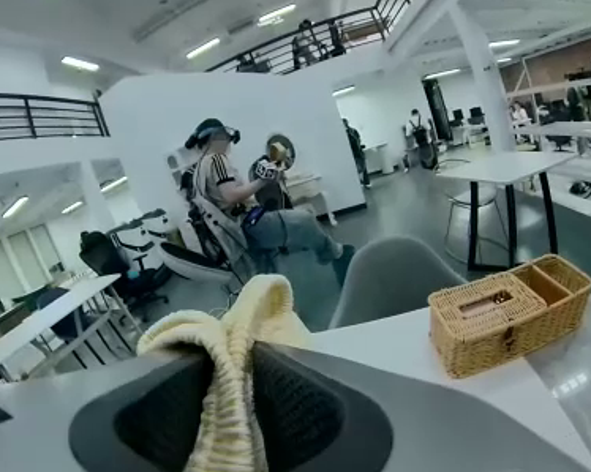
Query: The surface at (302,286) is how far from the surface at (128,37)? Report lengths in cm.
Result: Just about 775.8 centimetres.
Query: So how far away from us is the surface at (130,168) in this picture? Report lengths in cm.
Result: It's about 363.6 centimetres away.
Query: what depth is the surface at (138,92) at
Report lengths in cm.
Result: Roughly 317.7 centimetres from the viewpoint.
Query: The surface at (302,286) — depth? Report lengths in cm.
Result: The depth is 227.4 centimetres.
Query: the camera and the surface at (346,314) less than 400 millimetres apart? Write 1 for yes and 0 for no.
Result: 0
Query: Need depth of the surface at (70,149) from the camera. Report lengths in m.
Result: Somewhere near 2.578 metres.
